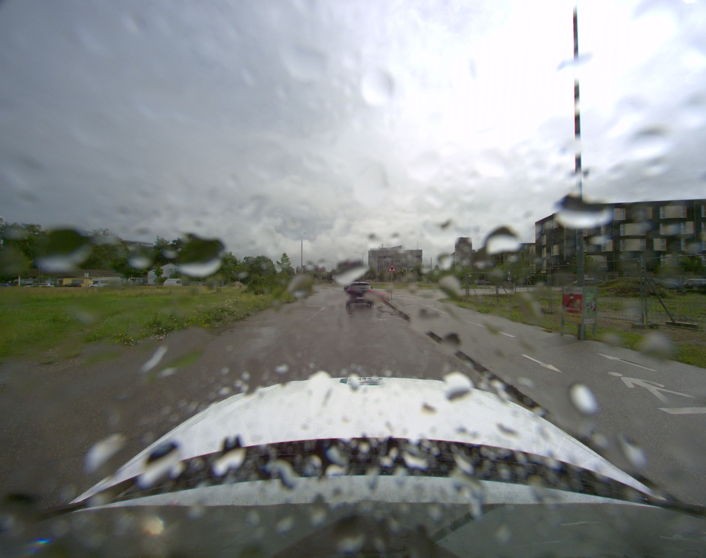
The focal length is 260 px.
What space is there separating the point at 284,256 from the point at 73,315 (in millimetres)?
27297

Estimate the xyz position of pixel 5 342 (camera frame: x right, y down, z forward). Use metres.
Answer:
(-7.88, 1.44, 5.92)

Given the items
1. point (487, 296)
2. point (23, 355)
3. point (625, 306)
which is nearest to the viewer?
point (23, 355)

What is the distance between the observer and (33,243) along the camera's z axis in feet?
249

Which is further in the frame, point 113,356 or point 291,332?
point 291,332

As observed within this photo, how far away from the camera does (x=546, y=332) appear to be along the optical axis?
23.2ft

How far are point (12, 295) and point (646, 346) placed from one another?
29358 millimetres

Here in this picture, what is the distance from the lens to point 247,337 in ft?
24.6

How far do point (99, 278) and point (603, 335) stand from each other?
95.8 meters

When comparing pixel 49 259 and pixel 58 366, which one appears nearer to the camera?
pixel 58 366

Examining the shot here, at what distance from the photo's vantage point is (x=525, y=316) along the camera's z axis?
31.6ft

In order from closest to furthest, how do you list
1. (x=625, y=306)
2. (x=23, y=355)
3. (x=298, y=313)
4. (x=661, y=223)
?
(x=23, y=355)
(x=298, y=313)
(x=625, y=306)
(x=661, y=223)

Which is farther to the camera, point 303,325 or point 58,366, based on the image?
point 303,325

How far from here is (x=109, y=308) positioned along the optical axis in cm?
1295

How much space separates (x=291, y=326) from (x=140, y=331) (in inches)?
162

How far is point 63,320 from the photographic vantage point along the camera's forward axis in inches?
345

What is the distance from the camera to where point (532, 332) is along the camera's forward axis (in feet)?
22.9

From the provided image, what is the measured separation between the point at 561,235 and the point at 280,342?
68.9 metres

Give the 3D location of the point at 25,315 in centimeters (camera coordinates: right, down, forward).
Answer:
(-1321, 150, 1048)

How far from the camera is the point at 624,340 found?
5772mm

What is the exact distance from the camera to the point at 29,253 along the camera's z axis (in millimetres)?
75832

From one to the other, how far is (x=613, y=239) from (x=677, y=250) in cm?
1046

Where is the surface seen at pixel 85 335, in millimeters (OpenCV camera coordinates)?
(-7735, 1620, 7500)
